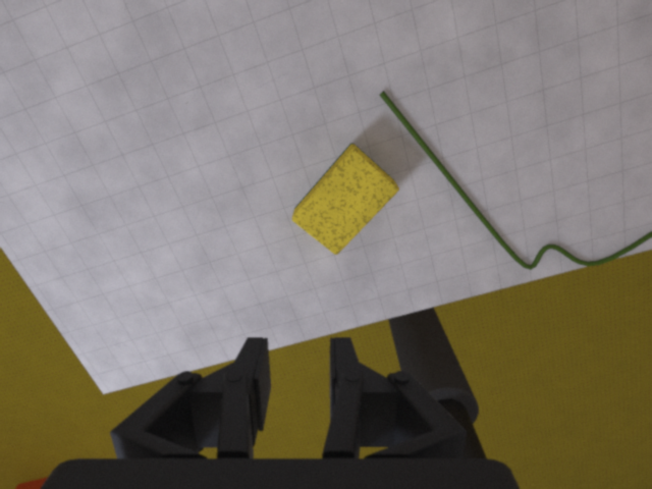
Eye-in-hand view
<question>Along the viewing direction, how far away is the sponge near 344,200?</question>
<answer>40 cm</answer>
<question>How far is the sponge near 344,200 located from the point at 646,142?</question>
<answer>32 cm</answer>
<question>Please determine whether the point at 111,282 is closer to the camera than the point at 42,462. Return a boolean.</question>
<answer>True</answer>
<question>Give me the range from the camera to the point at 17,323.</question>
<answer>132 cm</answer>
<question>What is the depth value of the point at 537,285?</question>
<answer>125 cm</answer>
